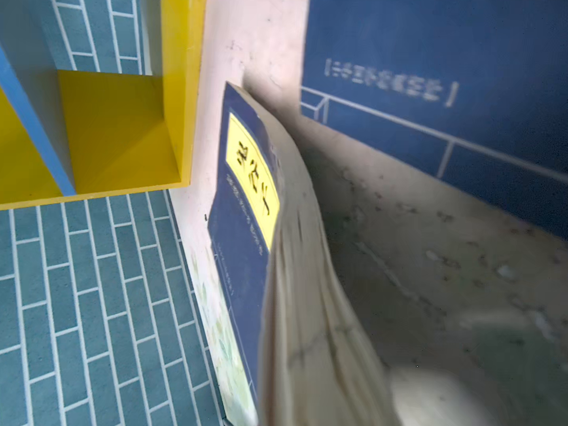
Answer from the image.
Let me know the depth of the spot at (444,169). Looks like 65 mm.
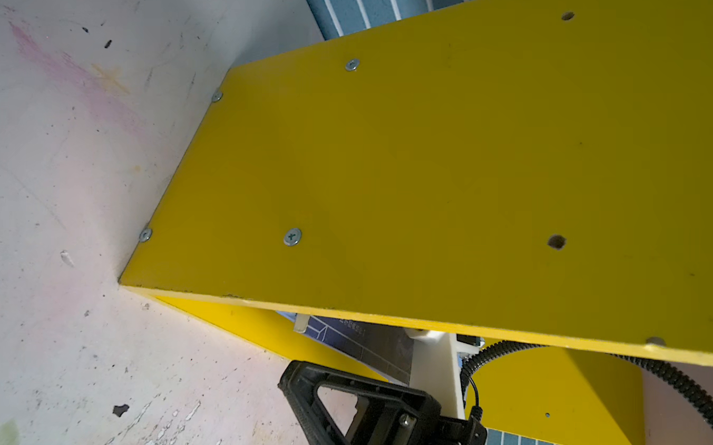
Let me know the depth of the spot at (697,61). Looks like 150 mm.
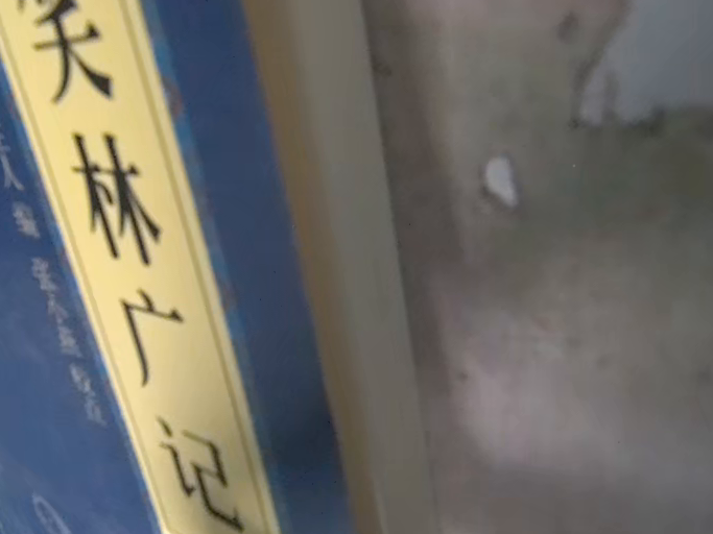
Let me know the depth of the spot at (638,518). Looks like 72 mm.
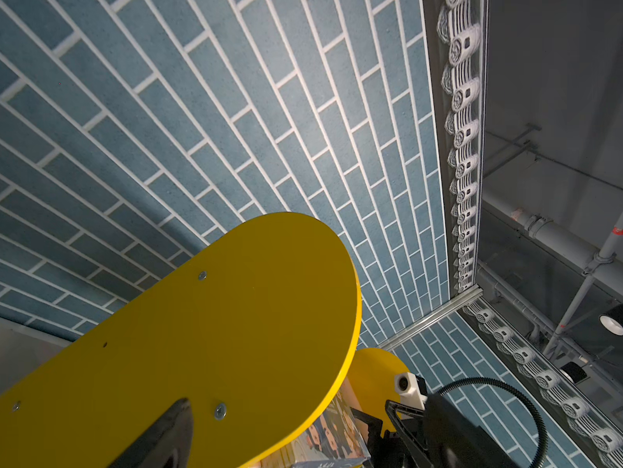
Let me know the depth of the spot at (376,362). Looks like 612 mm.
